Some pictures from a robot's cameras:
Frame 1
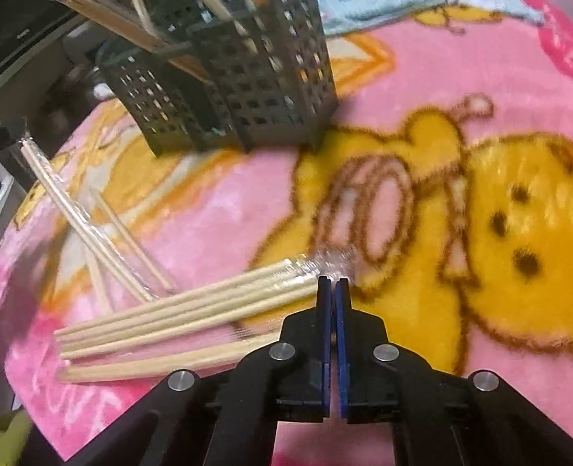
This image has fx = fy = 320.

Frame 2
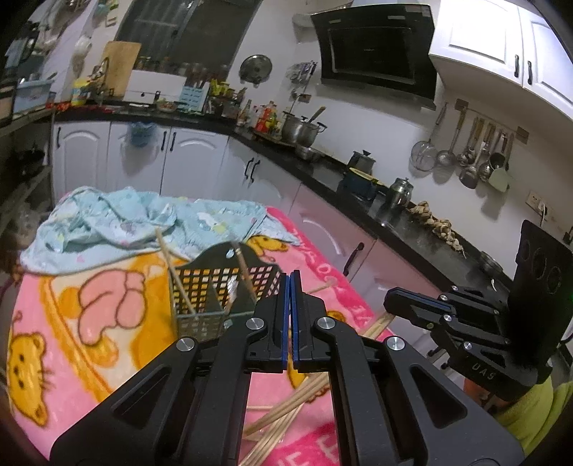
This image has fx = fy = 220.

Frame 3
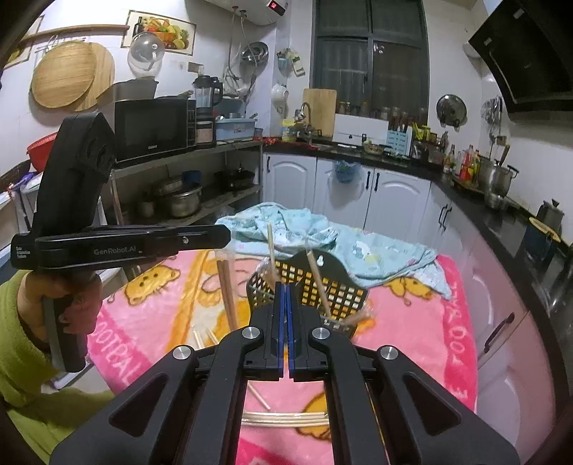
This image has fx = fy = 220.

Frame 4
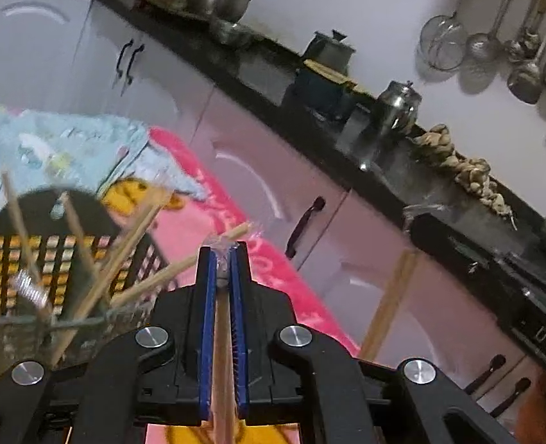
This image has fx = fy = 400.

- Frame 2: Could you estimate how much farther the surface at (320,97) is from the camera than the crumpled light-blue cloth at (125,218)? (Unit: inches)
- That's about 42.5 inches.
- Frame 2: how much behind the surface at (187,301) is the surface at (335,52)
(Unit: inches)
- The surface at (335,52) sits 33.3 inches further back.
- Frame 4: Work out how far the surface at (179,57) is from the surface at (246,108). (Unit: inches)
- My estimate is 10.8 inches.
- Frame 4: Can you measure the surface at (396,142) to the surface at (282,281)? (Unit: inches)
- Roughly 20.7 inches.
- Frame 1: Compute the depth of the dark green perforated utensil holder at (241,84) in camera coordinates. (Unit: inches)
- 7.6 inches.
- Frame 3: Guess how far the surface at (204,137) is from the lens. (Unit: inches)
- About 42.1 inches.
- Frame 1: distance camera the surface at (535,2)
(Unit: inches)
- 11.1 inches.
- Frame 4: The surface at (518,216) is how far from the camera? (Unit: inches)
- Looks like 35.3 inches.
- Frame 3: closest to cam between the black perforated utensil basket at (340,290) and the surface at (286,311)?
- The nearer one is the surface at (286,311).
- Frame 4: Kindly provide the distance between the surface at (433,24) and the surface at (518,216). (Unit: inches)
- Looks like 22.5 inches.
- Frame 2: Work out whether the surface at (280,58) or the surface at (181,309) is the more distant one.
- I'd go with the surface at (280,58).
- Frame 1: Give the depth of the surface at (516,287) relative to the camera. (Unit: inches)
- 4.7 inches, roughly.
